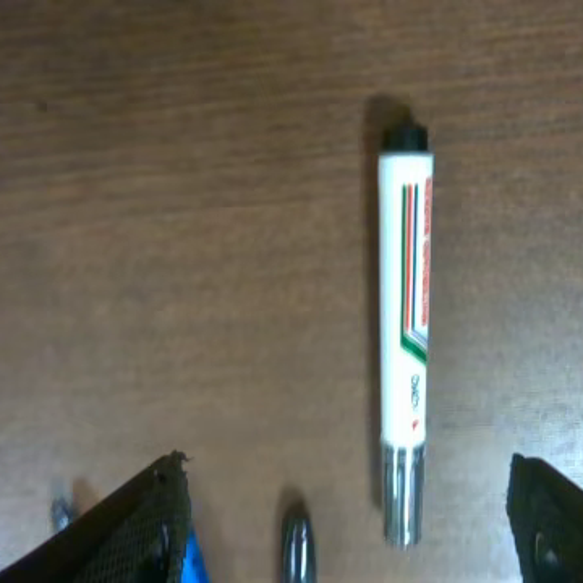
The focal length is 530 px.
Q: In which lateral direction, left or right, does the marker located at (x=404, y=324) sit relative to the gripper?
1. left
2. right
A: 2.
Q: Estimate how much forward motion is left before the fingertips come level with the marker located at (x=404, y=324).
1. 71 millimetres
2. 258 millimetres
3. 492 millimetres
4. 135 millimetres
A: 1.
